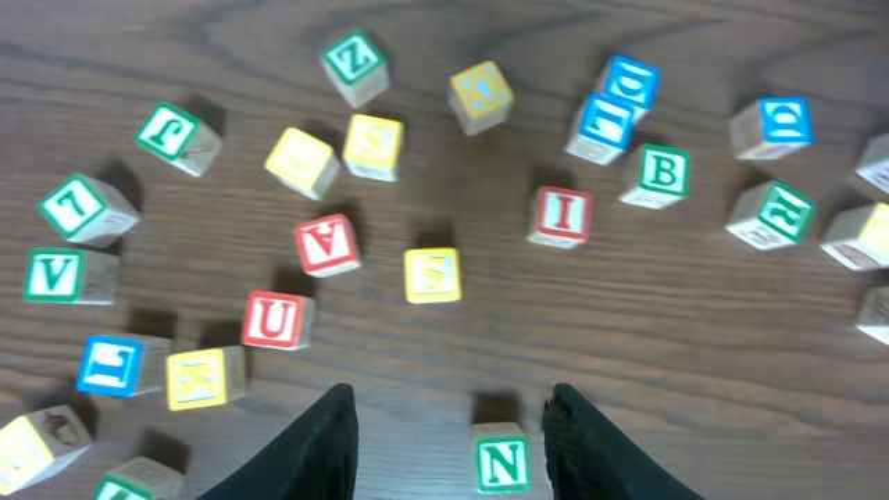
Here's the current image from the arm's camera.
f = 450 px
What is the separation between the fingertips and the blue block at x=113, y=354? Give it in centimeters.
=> 23.8 centimeters
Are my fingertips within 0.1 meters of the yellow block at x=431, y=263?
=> No
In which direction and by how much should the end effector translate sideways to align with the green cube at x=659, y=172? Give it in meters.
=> Right by 0.129 meters
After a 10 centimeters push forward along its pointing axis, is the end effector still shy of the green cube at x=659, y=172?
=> Yes
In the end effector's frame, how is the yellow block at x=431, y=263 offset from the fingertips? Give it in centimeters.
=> Left by 0.9 centimeters; down by 4.9 centimeters; forward by 16.0 centimeters
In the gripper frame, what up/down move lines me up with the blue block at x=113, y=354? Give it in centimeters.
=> Down by 8.8 centimeters
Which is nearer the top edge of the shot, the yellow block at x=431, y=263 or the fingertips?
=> The yellow block at x=431, y=263
